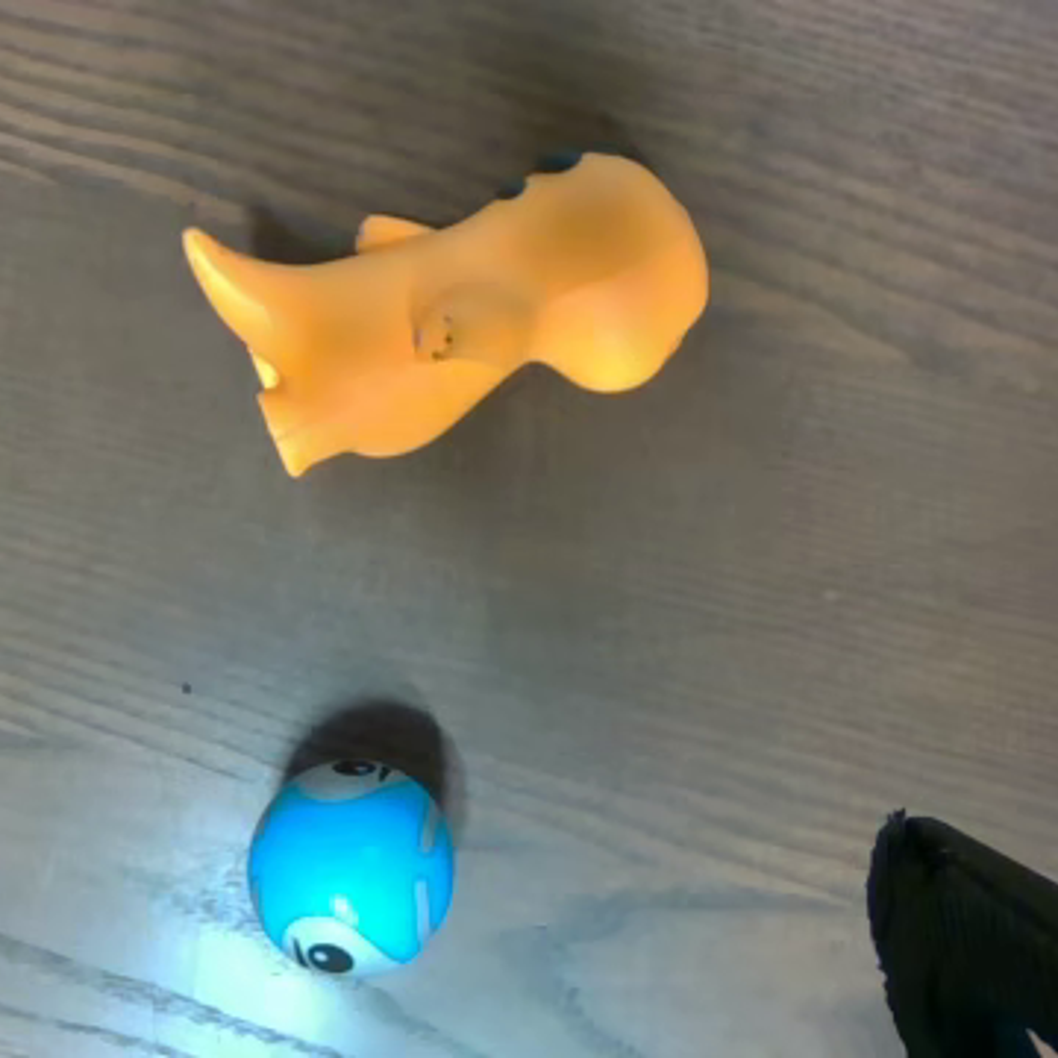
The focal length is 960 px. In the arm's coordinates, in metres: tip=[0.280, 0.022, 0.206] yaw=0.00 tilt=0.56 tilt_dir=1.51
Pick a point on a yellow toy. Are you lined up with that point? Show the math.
Yellow toy: pixel (559, 280)
Where the gripper would land: (386, 700)
Gap right in the picture ≈ 0.046 m
Gap up in the picture ≈ 0.118 m
Picture right, in the arm's axes = (cos(yaw), sin(yaw)) = (cos(0.00), sin(0.00)) = (1.000, 0.000)
Picture up, in the arm's axes = (-sin(yaw), cos(yaw)) = (0.000, 1.000)
Move = gap right × picture right + gap up × picture up = 0.046 × (1.000, 0.000) + 0.118 × (0.000, 1.000) = (0.046, 0.118) m
Goal = tip + move = (0.280, 0.022) + (0.046, 0.118) = (0.326, 0.140) m
Distance to move = √(0.046² + 0.118²) = 0.127 m
Lined up (within 0.02 m)? 0.127 ≥ 0.02, so no
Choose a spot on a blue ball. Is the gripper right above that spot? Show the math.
Blue ball: pixel (351, 853)
Where the gripper would land: (386, 700)
Gap right in the picture ≈ -0.009 m
Gap up in the picture ≈ -0.036 m
Picture right, in the arm's axes = (cos(yaw), sin(yaw)) = (cos(0.00), sin(0.00)) = (1.000, 0.000)
Picture up, in the arm's axes = (-sin(yaw), cos(yaw)) = (0.000, 1.000)
Move = gap right × picture right + gap up × picture up = -0.009 × (1.000, 0.000) + (-0.036) × (0.000, 1.000) = (-0.009, -0.036) m
Goal = tip + move = (0.280, 0.022) + (-0.009, -0.036) = (0.271, -0.014) m
Distance to move = √((-0.009)² + (-0.036)²) = 0.037 m
Lined up (within 0.02 m)? 0.037 ≥ 0.02, so no
